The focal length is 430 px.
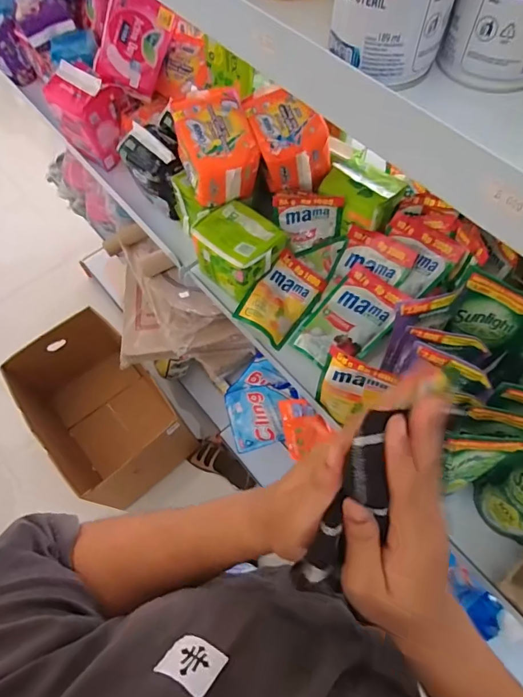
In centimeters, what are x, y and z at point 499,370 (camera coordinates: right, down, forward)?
(29.4, 2.7, 53.0)

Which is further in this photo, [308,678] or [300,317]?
[300,317]

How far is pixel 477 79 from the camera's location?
8.06 inches

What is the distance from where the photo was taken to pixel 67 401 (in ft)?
4.669

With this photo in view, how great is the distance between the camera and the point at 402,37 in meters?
0.185

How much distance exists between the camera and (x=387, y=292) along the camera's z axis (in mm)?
567

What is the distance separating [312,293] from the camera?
600 millimetres

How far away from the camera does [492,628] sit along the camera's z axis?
64.8cm

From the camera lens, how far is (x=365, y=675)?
270 millimetres

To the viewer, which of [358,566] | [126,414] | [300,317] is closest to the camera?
[358,566]

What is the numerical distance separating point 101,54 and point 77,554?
669mm

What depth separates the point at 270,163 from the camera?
53.5 centimetres

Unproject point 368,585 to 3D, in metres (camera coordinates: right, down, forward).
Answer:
(0.063, 0.140, 0.254)

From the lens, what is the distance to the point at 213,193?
0.549 m

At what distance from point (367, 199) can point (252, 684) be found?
0.515 metres

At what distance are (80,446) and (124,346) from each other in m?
0.721

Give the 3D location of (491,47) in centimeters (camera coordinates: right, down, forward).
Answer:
(10.2, -13.3, 19.0)

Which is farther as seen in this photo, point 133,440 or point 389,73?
point 133,440

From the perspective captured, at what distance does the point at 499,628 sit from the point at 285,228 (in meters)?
0.666

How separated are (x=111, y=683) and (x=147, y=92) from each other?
73.5 cm

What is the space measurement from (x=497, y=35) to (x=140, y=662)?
1.114 ft

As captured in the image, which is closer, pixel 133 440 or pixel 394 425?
pixel 394 425

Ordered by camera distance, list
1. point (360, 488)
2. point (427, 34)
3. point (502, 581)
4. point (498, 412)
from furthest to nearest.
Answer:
point (502, 581), point (498, 412), point (360, 488), point (427, 34)
